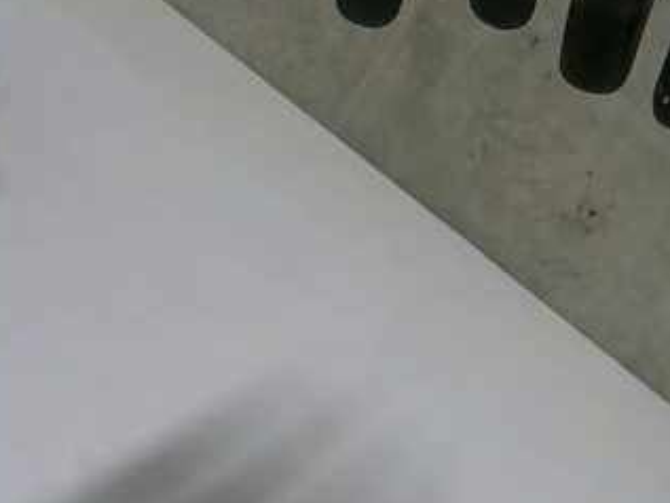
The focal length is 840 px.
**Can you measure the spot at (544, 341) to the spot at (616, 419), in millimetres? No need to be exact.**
75 millimeters

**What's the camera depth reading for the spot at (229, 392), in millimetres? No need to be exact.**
339 millimeters

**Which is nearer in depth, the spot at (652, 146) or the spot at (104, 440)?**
the spot at (104, 440)

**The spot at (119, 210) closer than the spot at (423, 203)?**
yes

